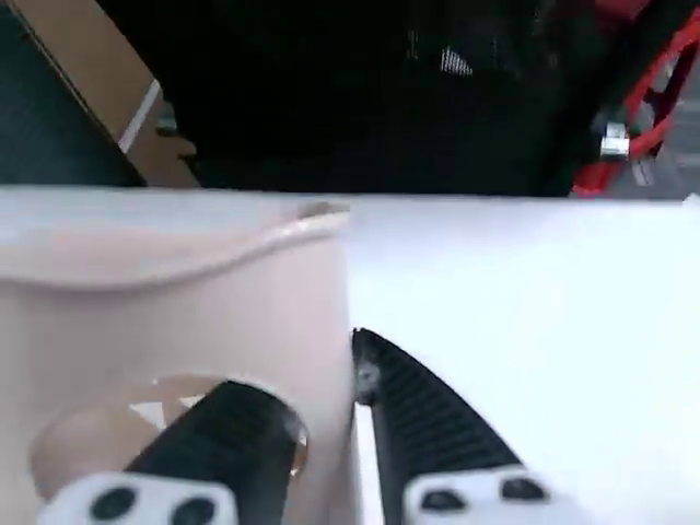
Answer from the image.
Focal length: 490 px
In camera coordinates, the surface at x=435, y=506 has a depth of 74 millimetres.
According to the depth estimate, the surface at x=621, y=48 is 380 millimetres from the camera.
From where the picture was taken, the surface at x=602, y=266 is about 285 millimetres away.
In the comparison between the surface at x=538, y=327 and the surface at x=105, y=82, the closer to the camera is the surface at x=538, y=327.
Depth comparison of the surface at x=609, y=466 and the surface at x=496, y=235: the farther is the surface at x=496, y=235.
